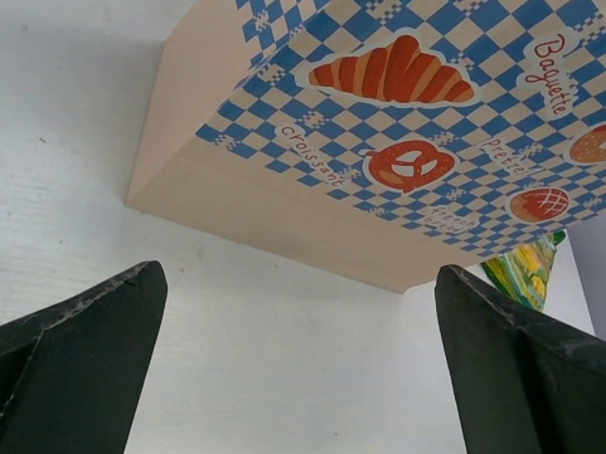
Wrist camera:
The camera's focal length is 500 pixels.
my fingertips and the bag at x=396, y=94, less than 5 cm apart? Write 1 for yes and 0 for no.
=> 0
